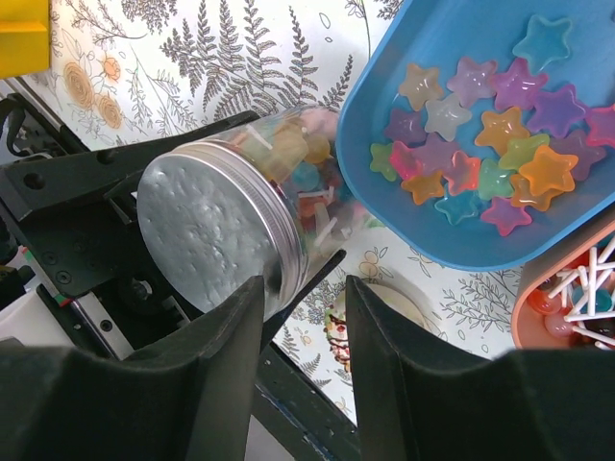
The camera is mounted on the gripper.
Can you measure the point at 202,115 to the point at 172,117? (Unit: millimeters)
~32 millimeters
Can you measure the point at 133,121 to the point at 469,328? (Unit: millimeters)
~299 millimeters
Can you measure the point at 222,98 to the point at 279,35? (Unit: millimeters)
~62 millimeters
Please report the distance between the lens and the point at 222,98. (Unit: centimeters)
~25.2 centimeters
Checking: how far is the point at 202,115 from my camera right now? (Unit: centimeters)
~26.8 centimeters
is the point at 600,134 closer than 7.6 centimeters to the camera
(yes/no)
No
